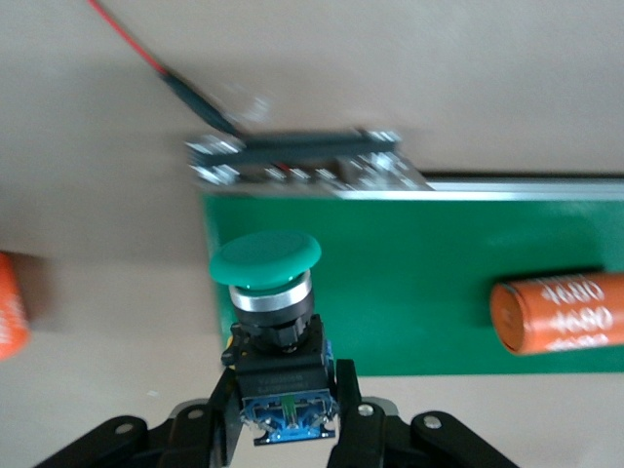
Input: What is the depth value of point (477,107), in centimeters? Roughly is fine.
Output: The camera is 26 centimeters from point (477,107).
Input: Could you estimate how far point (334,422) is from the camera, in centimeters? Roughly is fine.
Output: About 15 centimeters from the camera.
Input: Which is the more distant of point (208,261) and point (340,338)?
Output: Point (208,261), it's more distant.
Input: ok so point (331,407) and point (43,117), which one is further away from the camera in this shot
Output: Point (43,117), I'd say.
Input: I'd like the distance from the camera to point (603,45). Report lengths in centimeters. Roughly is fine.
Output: Around 24 centimeters.
